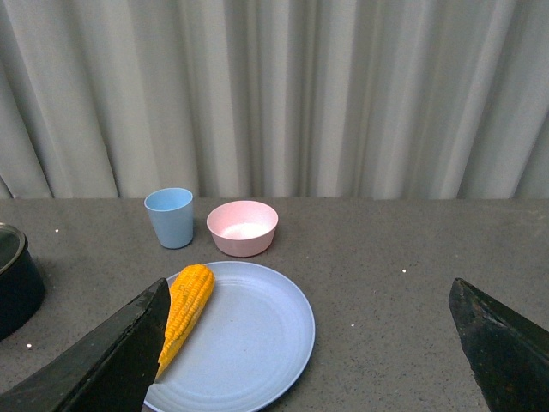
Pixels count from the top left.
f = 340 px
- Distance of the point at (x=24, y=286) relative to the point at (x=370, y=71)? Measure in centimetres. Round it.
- 65 cm
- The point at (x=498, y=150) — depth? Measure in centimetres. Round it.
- 68 cm
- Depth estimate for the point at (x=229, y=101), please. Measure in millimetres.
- 635 mm
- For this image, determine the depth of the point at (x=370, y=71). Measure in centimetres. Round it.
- 64 cm
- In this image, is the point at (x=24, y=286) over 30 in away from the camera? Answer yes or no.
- no
